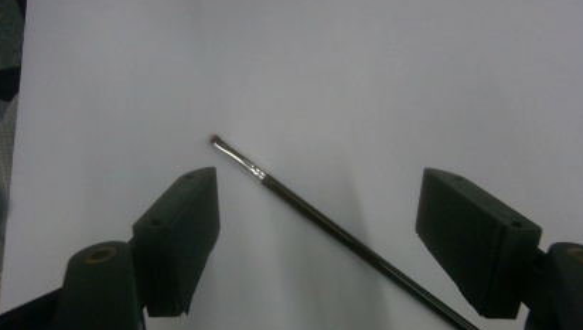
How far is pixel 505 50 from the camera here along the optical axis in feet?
0.543

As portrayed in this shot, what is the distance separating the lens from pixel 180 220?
71mm

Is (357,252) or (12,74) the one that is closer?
(357,252)

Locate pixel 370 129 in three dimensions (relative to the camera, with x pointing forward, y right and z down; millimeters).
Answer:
(154, 39, -18)

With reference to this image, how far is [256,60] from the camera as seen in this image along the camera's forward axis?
164 mm

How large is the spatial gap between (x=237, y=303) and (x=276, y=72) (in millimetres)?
114

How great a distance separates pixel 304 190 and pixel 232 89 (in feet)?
0.211

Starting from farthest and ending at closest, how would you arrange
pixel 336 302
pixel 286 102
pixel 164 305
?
pixel 286 102 > pixel 336 302 > pixel 164 305

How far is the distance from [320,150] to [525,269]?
0.314 ft

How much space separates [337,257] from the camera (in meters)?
0.138

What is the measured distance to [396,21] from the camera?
17.0 cm

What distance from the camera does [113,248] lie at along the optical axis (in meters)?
0.066

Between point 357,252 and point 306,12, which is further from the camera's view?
point 306,12

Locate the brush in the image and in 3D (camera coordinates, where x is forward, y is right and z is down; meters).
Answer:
(309,208), at (0.143, 0.008, 0.020)

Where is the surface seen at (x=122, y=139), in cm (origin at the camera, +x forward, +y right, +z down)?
(15.2, -8.4, -1.3)

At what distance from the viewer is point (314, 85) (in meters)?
0.160

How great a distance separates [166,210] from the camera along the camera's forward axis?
7.2cm

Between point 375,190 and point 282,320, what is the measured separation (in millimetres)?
72
